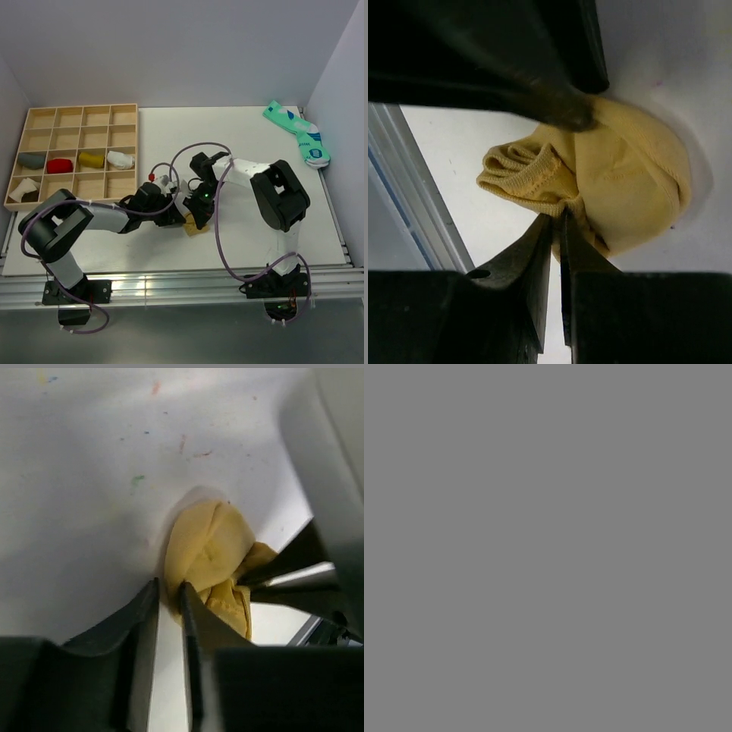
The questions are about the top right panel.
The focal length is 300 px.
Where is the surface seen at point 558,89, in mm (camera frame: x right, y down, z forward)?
(2, -24, 77)

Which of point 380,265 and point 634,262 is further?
point 380,265

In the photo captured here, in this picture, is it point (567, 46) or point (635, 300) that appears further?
point (567, 46)

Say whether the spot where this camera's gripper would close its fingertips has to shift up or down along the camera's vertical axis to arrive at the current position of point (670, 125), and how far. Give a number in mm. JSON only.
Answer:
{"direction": "up", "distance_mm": 39}

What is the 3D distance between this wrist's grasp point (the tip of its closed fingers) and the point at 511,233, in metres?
0.069

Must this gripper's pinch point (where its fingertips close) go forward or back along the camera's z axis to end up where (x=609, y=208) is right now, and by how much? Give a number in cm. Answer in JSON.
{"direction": "back", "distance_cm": 2.2}

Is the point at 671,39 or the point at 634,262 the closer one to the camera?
the point at 671,39

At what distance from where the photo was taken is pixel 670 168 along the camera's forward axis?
3.92 inches

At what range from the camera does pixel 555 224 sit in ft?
0.401

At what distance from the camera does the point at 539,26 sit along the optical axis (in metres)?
0.057

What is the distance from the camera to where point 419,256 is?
329 mm

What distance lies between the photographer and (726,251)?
119 millimetres

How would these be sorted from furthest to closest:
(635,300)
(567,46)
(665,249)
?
1. (665,249)
2. (567,46)
3. (635,300)

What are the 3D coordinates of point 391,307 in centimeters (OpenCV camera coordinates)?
(-1.7, 1.3, 3.3)

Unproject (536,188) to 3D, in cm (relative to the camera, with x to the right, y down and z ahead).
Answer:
(-0.6, 0.3, 13.3)

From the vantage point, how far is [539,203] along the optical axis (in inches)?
5.23

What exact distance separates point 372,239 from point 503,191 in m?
0.357

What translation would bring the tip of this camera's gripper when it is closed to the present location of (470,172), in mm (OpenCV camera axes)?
(-56, -24, 54)

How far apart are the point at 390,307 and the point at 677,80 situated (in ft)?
0.340

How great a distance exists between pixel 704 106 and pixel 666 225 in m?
0.048

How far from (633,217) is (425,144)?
0.164 m

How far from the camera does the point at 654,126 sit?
10.2cm

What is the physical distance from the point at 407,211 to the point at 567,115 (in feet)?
0.821

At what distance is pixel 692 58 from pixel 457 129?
0.141m

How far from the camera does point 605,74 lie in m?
0.105

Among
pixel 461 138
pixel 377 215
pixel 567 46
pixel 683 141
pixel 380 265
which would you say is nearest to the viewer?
pixel 567 46

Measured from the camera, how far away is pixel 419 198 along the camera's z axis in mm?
266
